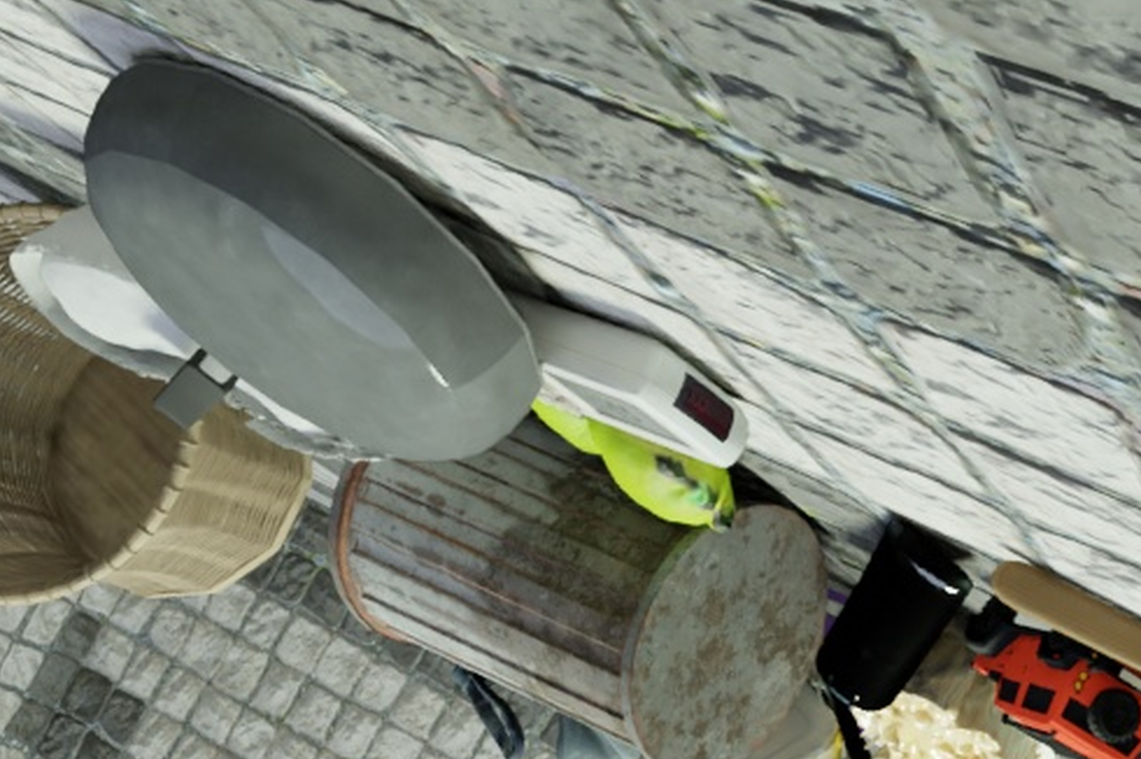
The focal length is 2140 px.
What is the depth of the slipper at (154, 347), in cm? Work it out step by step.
Edge pixels: (61, 214), (342, 462)
Actual size across the view: about 16.9 cm
Apparent size = sqrt((342 - 61)^2 + (462 - 214)^2) = 375 px
Distance from the camera = focal length * actual size / apparent size = 2140 * 16.9 / 375 = 96.4 cm
